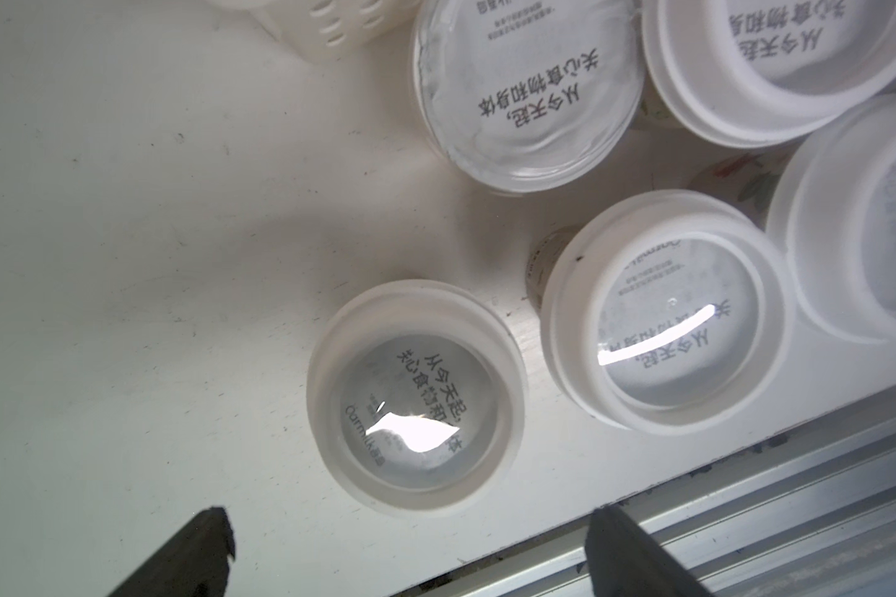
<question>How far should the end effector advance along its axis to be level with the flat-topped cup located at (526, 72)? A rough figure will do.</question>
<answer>0.08 m</answer>
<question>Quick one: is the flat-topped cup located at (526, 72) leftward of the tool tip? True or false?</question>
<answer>False</answer>
